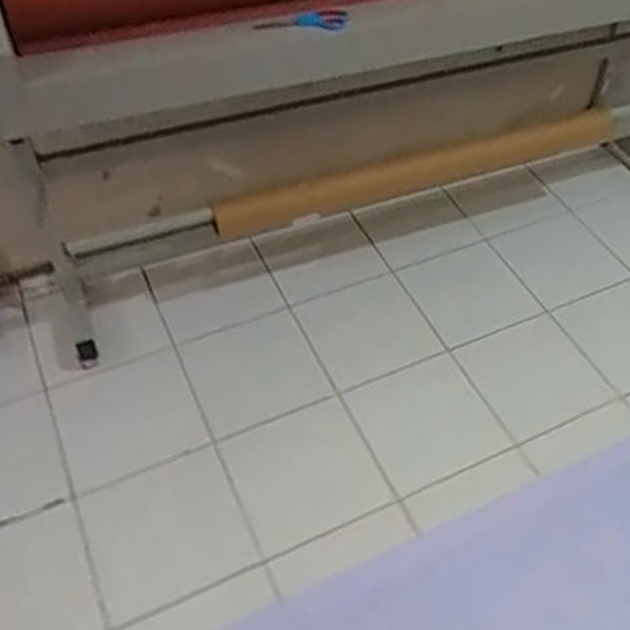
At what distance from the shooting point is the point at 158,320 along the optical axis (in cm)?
200.6

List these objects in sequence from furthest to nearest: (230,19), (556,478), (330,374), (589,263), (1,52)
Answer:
(589,263) → (330,374) → (556,478) → (230,19) → (1,52)

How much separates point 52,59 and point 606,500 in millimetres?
1466

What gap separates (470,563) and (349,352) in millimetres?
633

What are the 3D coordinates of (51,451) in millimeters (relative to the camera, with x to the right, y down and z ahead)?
(-573, 296, 1797)

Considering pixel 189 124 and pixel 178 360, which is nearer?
pixel 189 124

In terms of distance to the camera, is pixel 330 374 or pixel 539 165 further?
pixel 539 165

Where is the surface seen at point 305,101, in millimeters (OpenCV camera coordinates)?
(-21, -502, 1814)

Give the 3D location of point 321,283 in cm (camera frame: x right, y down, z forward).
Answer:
(2.0, -8.8, 213.1)

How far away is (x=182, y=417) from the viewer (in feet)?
6.064

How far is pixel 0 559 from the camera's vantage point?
1647 millimetres

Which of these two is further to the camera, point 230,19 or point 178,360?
point 178,360

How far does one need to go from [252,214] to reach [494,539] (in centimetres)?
88.6

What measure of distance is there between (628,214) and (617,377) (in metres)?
0.677

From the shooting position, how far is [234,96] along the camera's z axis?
1666mm

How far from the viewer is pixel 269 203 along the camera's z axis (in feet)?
5.939

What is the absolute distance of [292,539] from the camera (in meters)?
1.649

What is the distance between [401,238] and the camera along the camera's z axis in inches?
89.75

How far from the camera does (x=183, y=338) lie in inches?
79.21

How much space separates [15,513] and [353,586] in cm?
72.0

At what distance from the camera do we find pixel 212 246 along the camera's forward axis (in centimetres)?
209.7

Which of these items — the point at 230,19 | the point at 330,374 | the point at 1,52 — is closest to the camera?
the point at 1,52

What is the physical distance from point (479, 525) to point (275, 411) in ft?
1.803
